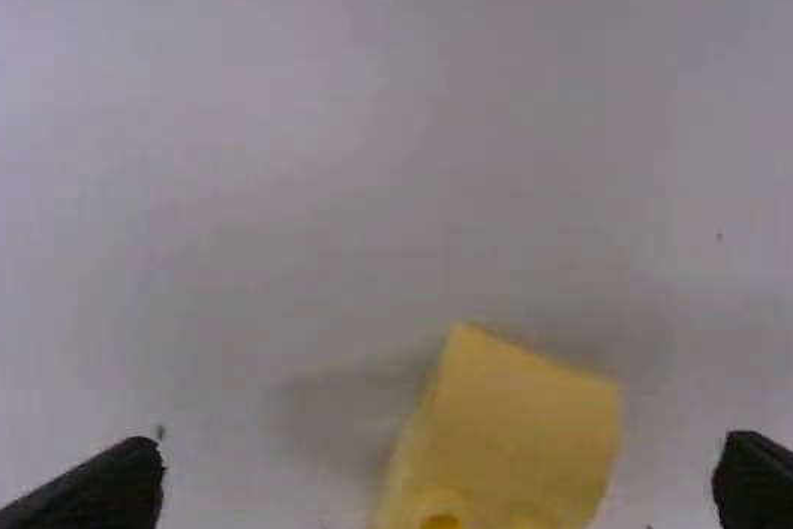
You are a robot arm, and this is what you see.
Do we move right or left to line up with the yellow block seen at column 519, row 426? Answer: right
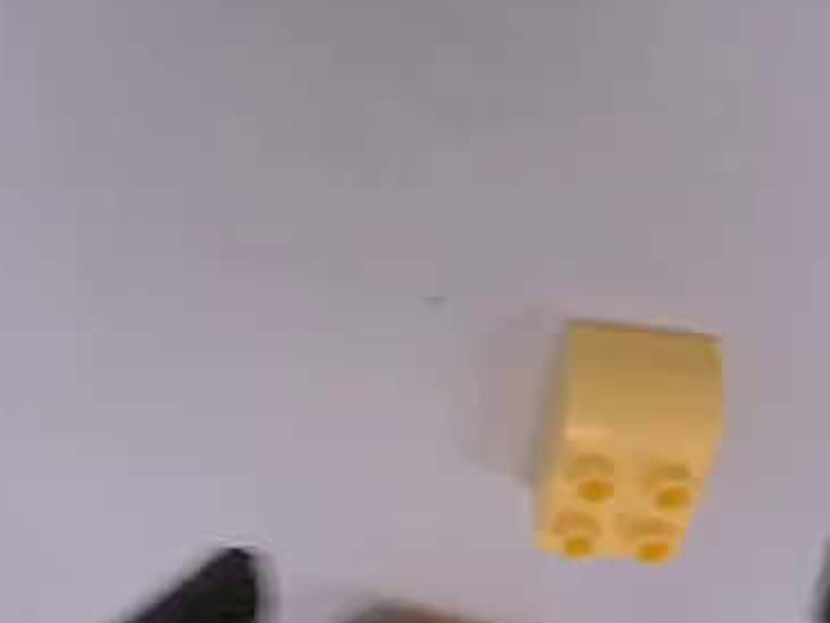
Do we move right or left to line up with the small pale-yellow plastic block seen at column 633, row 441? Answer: right
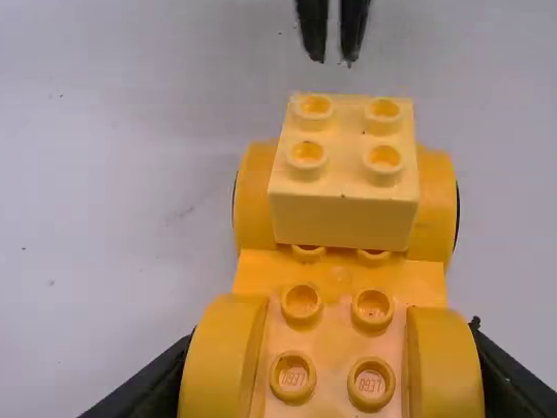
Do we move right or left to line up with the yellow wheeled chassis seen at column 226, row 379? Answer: left
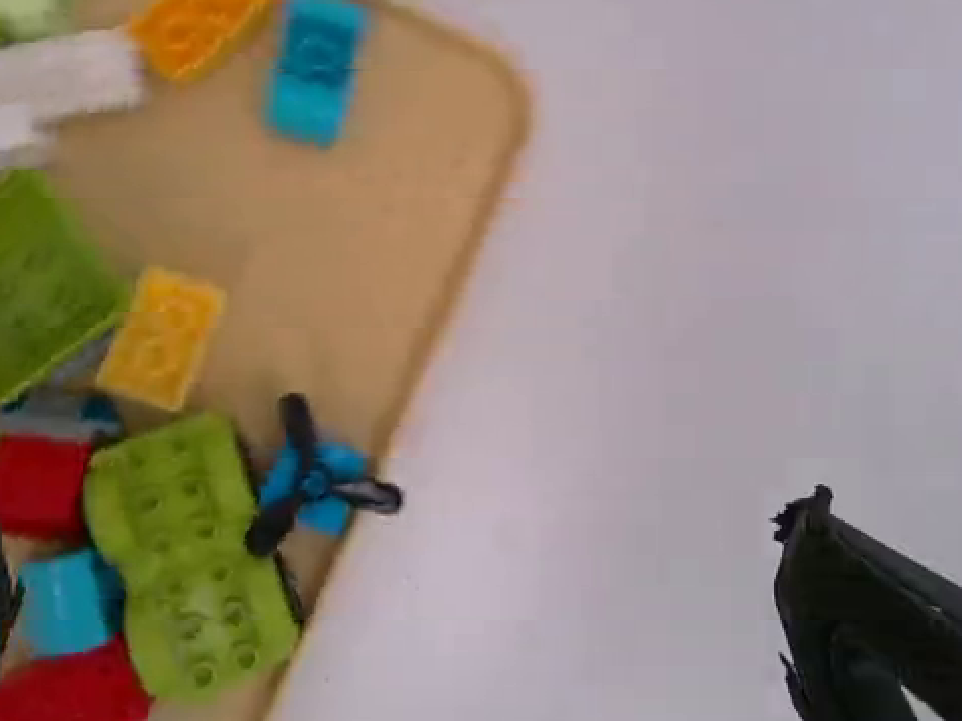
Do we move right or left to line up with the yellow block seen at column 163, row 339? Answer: left
